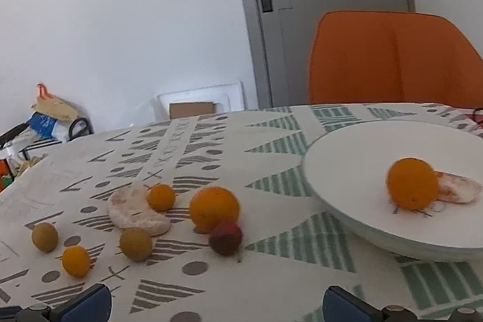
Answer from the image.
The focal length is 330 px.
Operator: I need the small dark red fruit seen at x=226, y=238 at the smooth tan round fruit seen at x=43, y=236. Do I move it left or right in the picture?
Robot: left
Operator: Is the small dark red fruit seen at x=226, y=238 too wide to fit in a gripper that opens to 40 mm? Write 1 for yes and 0 for no.
Robot: 0
Operator: Which way in the image, up or down, should the robot move the small dark red fruit seen at x=226, y=238 to put it at the white plate seen at x=345, y=165?
Robot: up
Operator: Camera directions only: what left/right, up/down and forward/back move takes the white plate seen at x=345, y=165 to the smooth tan round fruit seen at x=43, y=236? Measure in mm.
Robot: left 268 mm; down 62 mm; back 3 mm
